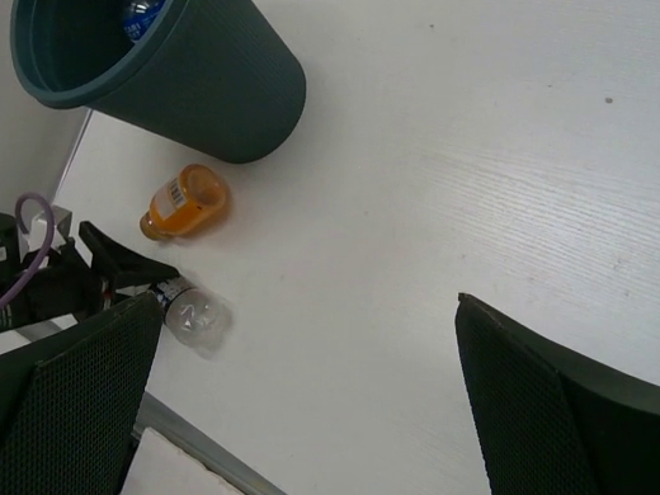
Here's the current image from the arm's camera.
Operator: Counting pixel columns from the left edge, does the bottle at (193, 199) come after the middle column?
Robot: no
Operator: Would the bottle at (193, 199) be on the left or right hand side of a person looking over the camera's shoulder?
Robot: left
